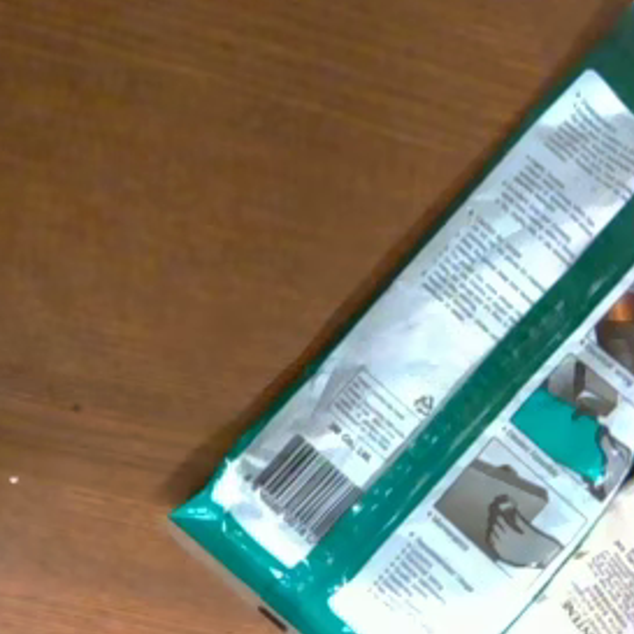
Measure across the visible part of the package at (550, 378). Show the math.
Real span ≈ 12.4 cm
Edge pixels: (413, 252), (632, 453)
Span in the image = √((632 − 413)² + (453 − 252)²) = 297 px
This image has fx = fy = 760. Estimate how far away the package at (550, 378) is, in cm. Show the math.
Depth = focal length × real span ÷ span in the image = 760 × 12.4 ÷ 297 = 31.7 cm
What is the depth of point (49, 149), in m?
0.320
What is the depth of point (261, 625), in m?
0.333
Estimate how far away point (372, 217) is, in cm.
32.8
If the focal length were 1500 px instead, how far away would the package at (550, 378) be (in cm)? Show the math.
Depth = focal length × real span ÷ span in the image = 1500 × 12.4 ÷ 297 = 62.6 cm
